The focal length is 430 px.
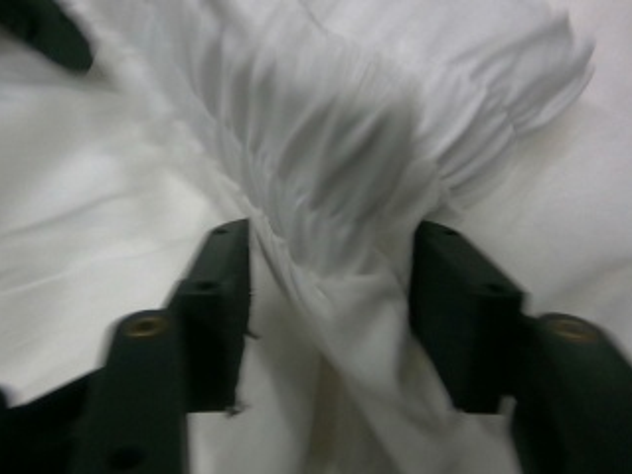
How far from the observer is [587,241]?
0.142 meters

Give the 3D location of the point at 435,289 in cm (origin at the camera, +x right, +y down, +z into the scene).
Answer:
(2.3, 1.0, 8.5)

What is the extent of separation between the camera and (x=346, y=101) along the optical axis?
86 mm

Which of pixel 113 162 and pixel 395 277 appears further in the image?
pixel 113 162

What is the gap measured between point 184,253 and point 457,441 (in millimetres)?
92

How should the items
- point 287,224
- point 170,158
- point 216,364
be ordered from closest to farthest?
point 216,364, point 287,224, point 170,158

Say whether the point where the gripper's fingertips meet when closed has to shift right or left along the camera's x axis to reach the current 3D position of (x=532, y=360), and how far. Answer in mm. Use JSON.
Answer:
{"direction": "right", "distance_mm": 31}

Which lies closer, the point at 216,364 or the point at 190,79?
the point at 216,364

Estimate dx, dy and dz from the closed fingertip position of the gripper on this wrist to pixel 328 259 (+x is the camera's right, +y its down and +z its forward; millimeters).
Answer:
(1, -1, -15)

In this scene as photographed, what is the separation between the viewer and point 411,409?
3.64 inches

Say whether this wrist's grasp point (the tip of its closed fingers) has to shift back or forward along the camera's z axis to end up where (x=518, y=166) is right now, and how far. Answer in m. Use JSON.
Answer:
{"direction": "forward", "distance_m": 0.035}

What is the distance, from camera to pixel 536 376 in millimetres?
65

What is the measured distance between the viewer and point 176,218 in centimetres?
14.3

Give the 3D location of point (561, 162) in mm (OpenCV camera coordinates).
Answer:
(85, -26, 154)

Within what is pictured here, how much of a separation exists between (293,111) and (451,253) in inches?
1.79

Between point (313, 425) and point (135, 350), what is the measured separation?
0.052 metres

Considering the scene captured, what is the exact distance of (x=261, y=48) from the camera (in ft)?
0.332

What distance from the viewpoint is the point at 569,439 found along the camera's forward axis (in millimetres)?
55

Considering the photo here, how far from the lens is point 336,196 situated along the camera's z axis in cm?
9.3

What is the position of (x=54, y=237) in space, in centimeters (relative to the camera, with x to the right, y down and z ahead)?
(-9.4, 0.0, 14.8)

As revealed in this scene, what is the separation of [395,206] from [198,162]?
81 mm

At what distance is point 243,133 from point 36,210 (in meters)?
0.097

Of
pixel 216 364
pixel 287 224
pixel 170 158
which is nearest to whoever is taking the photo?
pixel 216 364

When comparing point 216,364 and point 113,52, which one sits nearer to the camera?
point 216,364

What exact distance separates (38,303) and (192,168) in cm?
6.9

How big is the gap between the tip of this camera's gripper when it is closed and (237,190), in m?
0.038

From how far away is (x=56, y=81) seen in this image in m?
0.186
